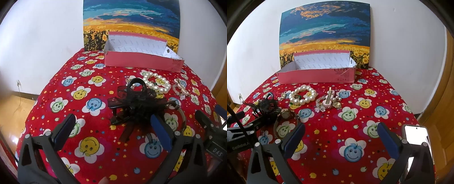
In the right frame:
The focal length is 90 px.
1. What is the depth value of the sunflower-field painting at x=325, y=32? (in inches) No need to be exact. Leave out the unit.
13
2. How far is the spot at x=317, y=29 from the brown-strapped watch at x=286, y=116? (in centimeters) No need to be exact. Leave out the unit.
40
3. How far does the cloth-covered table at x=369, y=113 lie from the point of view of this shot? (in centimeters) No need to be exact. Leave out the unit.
17
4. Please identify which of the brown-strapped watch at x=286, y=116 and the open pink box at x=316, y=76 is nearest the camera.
brown-strapped watch
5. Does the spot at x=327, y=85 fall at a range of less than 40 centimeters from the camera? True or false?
True.
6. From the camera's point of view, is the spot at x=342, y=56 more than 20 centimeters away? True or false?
True.
